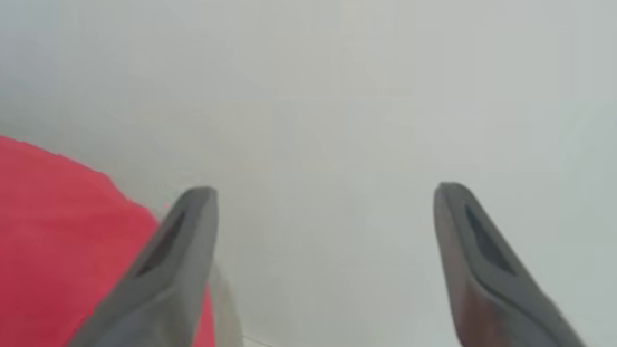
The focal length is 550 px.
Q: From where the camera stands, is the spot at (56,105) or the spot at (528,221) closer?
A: The spot at (56,105)
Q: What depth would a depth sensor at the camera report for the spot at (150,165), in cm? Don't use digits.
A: Forty-seven centimetres
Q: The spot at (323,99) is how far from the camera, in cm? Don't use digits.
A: Forty-three centimetres
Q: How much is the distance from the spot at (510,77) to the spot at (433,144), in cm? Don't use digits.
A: Eight centimetres
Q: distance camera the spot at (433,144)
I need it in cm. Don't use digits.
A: Forty-five centimetres
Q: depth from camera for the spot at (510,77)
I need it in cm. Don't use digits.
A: Forty-one centimetres
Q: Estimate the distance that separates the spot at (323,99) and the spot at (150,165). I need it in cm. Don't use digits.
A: Sixteen centimetres
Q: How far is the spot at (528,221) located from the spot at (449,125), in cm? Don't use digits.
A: Fourteen centimetres
